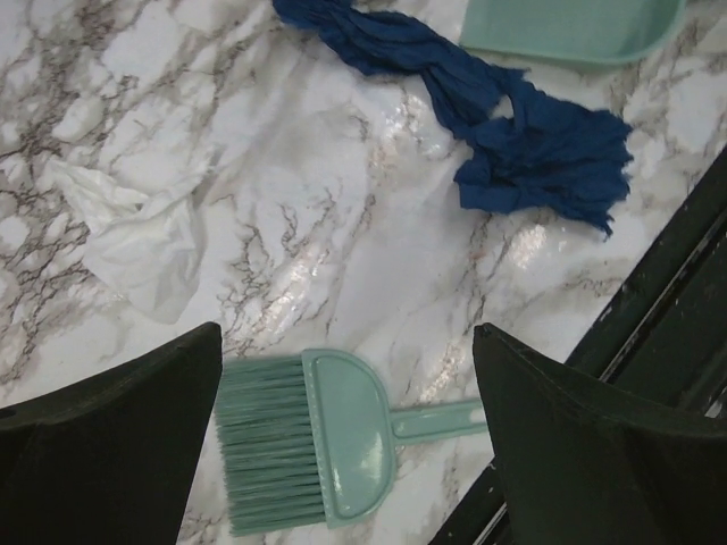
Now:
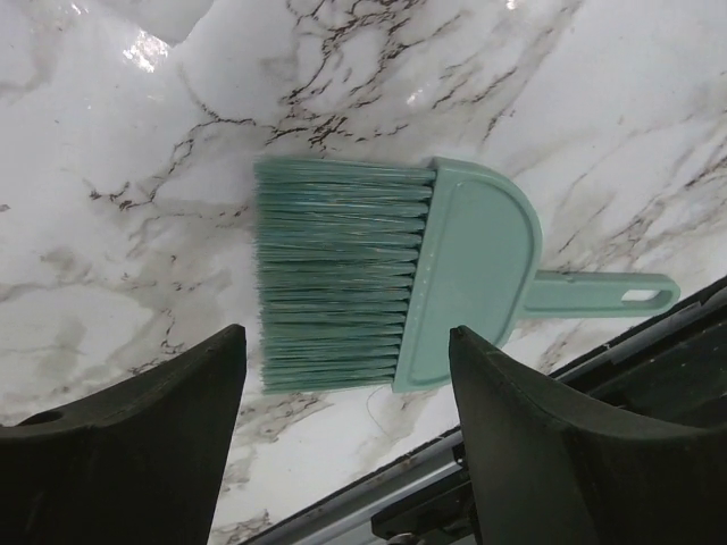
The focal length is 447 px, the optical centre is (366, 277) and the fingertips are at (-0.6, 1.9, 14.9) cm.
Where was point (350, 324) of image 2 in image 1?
[281, 476]
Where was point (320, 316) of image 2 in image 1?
[261, 473]
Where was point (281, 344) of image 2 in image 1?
[239, 497]
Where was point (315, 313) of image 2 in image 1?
[257, 470]
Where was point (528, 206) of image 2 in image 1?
[365, 366]
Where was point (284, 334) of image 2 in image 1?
[241, 489]
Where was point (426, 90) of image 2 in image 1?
[288, 318]
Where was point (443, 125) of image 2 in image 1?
[302, 332]
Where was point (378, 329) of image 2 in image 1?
[301, 478]
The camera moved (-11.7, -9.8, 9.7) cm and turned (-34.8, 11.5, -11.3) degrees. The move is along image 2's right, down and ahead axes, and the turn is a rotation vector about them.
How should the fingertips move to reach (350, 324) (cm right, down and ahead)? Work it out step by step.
Same point in image 1: (281, 476)
Lens distortion: small
Corrected for the turn = (281, 476) rotated by (34.8, -11.5, 11.3) degrees = (179, 166)
Disparity in x = 179 - 350 = -171 px
Pixels from centre = 179 - 366 = -187 px
Depth = (focal length * move right - pixels from centre * move ahead) / disparity = (447 * (-11.7) - (-187) * 9.7) / (-171) = (-5229.9 - (-1813.9)) / (-171) = -3416 / (-171) = 20.0 cm
Right of the camera = (x - centre x) * depth / focal length = (350 - 366) * 20.0 / 447 = -0.7 cm
Down from the camera = (y - centre y) * depth / focal length = (324 - 277) * 20.0 / 447 = 2.1 cm
Offset = (right, down, depth) - fingertips = (-0.7, 2.1, 20.0) - (-0.6, 1.9, 14.9) = (-0.1, 0.2, 5.1) cm
Between the fingers? no
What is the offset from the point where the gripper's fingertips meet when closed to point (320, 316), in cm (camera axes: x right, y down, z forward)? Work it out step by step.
Same point in image 1: (261, 473)
Lens distortion: small
Corrected for the turn = (261, 473) rotated by (34.8, -11.5, 11.3) degrees = (157, 159)
Disparity in x = 157 - 320 = -163 px
Pixels from centre = 157 - 366 = -209 px
Depth = (focal length * move right - pixels from centre * move ahead) / disparity = (447 * (-11.7) - (-209) * 9.7) / (-163) = (-5229.9 - (-2027.3)) / (-163) = -3202.6 / (-163) = 19.6 cm
Right of the camera = (x - centre x) * depth / focal length = (320 - 366) * 19.6 / 447 = -2.0 cm
Down from the camera = (y - centre y) * depth / focal length = (316 - 277) * 19.6 / 447 = 1.7 cm
Offset = (right, down, depth) - fingertips = (-2.0, 1.7, 19.6) - (-0.6, 1.9, 14.9) = (-1.4, -0.2, 4.7) cm
Between the fingers? no
